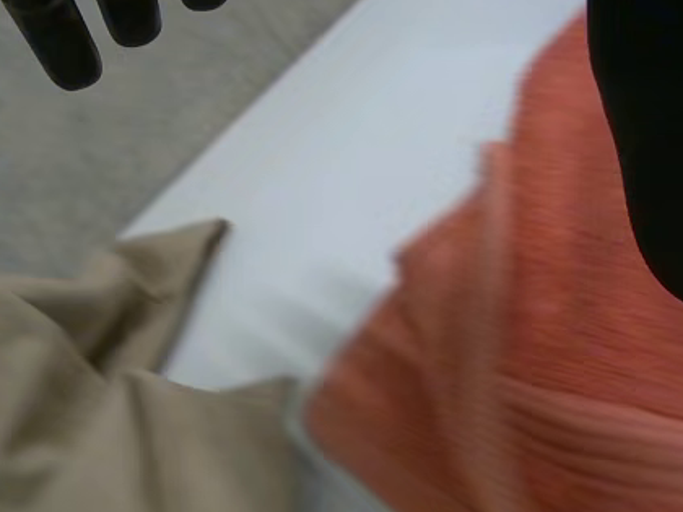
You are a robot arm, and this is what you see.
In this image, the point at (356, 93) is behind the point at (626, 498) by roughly 31.2 centimeters.
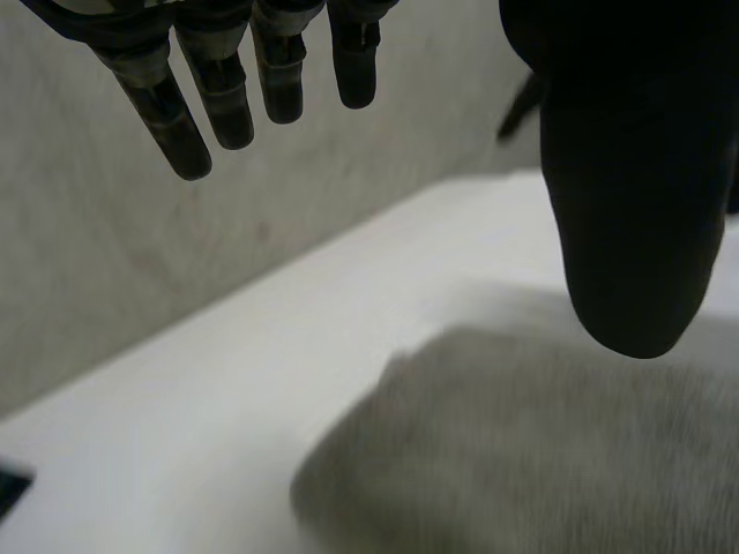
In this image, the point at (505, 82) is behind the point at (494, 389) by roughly 75.3 centimeters.
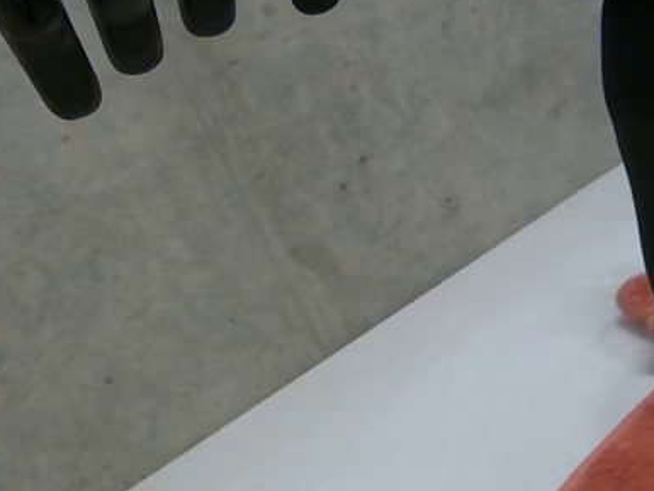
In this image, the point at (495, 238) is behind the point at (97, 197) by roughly 17.3 centimeters.
